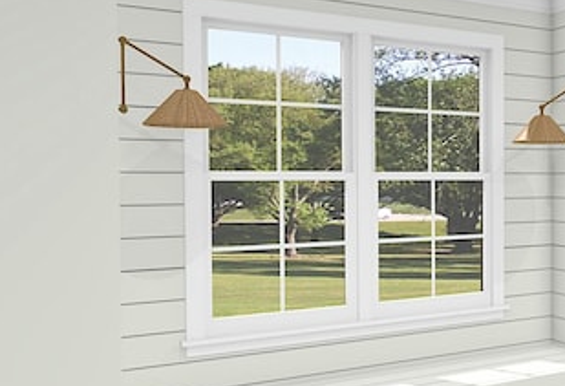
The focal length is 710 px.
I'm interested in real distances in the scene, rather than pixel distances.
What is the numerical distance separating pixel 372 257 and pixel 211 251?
866mm

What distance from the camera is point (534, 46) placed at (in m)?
4.20

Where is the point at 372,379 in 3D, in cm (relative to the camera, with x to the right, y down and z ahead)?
(46, 96, 362)

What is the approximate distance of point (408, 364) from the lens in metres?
3.85

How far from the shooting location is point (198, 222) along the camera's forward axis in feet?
11.2

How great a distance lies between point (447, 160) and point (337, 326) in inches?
72.3

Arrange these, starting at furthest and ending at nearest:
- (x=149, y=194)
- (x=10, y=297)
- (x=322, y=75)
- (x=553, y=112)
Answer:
(x=322, y=75), (x=553, y=112), (x=149, y=194), (x=10, y=297)

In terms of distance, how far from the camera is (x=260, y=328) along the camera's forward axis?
3.60m

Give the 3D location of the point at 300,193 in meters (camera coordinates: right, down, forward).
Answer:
(0.26, 0.00, 9.44)

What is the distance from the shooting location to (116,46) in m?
2.77

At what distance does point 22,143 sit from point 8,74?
0.79 ft

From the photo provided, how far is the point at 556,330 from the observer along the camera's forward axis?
4.26 m

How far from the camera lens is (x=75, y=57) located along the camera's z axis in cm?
273

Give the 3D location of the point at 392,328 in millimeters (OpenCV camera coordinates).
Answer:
(598, 737, 3836)

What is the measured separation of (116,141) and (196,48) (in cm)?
83

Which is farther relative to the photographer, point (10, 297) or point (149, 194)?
point (149, 194)

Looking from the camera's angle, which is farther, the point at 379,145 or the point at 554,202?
the point at 379,145

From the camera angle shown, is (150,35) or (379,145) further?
(379,145)

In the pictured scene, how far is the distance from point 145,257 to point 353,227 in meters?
1.08

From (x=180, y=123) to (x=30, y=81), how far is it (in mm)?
575

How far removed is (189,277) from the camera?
3.41m

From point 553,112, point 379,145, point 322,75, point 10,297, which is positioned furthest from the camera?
point 379,145

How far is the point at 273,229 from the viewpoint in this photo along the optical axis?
427 inches
